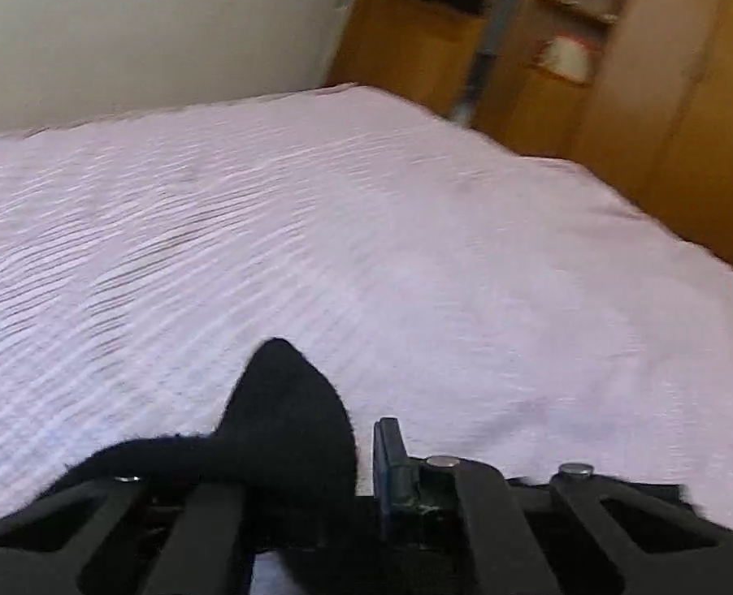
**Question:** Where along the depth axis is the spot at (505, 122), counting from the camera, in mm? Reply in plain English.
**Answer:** From the lens, the spot at (505, 122) is about 3120 mm away.

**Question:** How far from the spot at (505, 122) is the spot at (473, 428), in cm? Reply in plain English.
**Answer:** The spot at (505, 122) lies at a distance from the spot at (473, 428) of about 296 cm.

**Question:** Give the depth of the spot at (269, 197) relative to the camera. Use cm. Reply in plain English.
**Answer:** Along the camera's viewing axis, the spot at (269, 197) is 67 cm out.

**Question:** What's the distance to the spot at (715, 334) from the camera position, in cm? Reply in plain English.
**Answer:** The spot at (715, 334) appears at a camera distance of 85 cm.

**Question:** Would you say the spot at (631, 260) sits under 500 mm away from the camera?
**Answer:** No.

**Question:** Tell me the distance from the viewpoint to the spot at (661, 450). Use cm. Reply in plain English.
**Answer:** The z-distance from the camera to the spot at (661, 450) is 49 cm.

